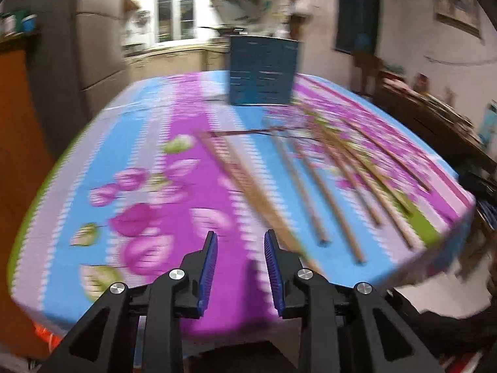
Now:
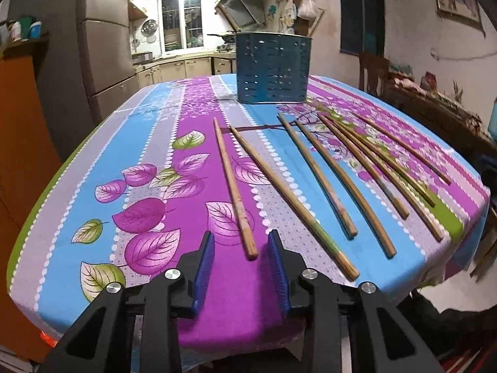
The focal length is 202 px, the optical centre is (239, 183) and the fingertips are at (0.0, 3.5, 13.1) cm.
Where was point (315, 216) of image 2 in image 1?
[292, 223]
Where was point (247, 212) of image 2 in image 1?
[231, 219]
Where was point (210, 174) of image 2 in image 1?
[198, 180]
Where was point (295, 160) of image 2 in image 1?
[278, 167]
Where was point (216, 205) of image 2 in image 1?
[204, 212]
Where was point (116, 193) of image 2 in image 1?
[109, 197]
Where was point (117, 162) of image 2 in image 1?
[109, 165]
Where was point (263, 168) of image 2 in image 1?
[248, 175]
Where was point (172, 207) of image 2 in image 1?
[164, 212]
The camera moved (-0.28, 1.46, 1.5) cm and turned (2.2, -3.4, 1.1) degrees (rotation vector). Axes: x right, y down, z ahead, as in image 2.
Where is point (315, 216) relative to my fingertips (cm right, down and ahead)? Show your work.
In image 1: (292, 223)
Lens distortion: small
Corrected for the turn = (292, 223) rotated by (-2.2, 3.4, -1.1) degrees = (306, 231)
Parallax in y = 231 − 216 = 15 px
Pixels from centre = 231 − 183 = 48 px
Depth = (focal length × move down − pixels from centre × move ahead) / parallax = (202 × 1.46 − 48 × 1.5) / 15 = (294.92 − 72) / 15 = 222.92 / 15 = 14.9 cm
Right of the camera ≈ 5.9 cm
Down from the camera ≈ 2.6 cm
Offset = (right, down, depth) − fingertips = (5.9, 2.6, 14.9) − (0.0, 3.5, 13.1) = (5.9, -0.9, 1.8) cm
Would the fingertips close on that exact spot? no
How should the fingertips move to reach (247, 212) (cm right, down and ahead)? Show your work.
In image 1: (231, 219)
Lens distortion: small
Corrected for the turn = (231, 219) rotated by (-2.2, 3.4, -1.1) degrees = (244, 227)
Parallax in y = 227 − 212 = 15 px
Pixels from centre = 227 − 183 = 44 px
Depth = (focal length × move down − pixels from centre × move ahead) / parallax = (202 × 1.46 − 44 × 1.5) / 15 = (294.92 − 66) / 15 = 228.92 / 15 = 15.3 cm
Right of the camera = (x − centre x) × depth / focal length = (247 − 239) × 15.3 / 202 = 0.6 cm
Down from the camera = (y − centre y) × depth / focal length = (212 − 183) × 15.3 / 202 = 2.2 cm
Offset = (right, down, depth) − fingertips = (0.6, 2.2, 15.3) − (0.0, 3.5, 13.1) = (0.6, -1.3, 2.2) cm
Would the fingertips close on that exact spot? no
